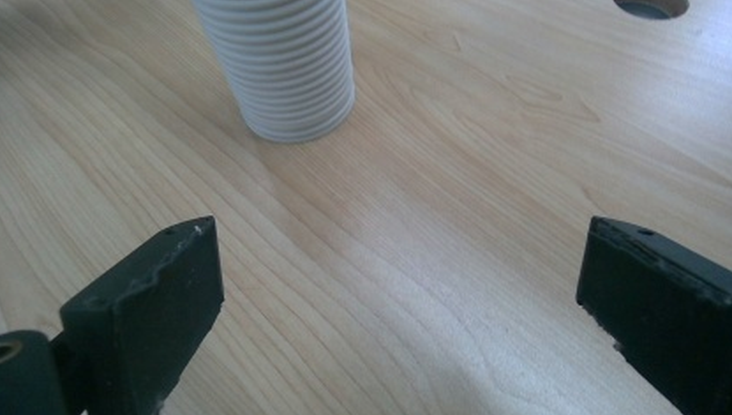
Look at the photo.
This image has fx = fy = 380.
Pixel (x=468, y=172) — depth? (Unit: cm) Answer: 21.1 centimetres
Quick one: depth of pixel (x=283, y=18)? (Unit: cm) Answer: 16.4 centimetres
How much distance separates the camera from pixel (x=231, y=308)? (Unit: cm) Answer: 18.0 centimetres
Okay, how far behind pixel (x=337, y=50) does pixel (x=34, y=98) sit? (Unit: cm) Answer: 6.9 centimetres
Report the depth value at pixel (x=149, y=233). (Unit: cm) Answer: 20.4 centimetres
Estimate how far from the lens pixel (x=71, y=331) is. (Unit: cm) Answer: 5.6 centimetres
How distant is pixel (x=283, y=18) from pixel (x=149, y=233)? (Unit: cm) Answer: 13.1 centimetres
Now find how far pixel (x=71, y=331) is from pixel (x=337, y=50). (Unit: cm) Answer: 17.5 centimetres
